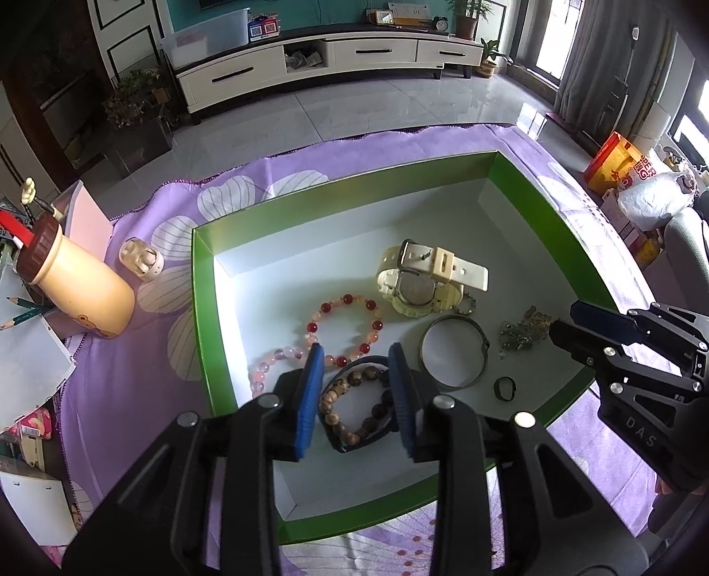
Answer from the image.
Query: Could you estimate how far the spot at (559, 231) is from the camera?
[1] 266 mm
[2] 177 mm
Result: [2] 177 mm
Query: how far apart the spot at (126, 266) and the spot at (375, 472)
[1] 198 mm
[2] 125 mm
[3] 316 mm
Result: [3] 316 mm
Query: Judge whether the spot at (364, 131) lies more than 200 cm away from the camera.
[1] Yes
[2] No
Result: [2] No
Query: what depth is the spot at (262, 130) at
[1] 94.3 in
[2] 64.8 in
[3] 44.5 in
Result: [3] 44.5 in
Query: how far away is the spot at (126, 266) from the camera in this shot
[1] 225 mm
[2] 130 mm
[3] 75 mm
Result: [1] 225 mm
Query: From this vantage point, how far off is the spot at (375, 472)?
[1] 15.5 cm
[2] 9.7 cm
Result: [1] 15.5 cm
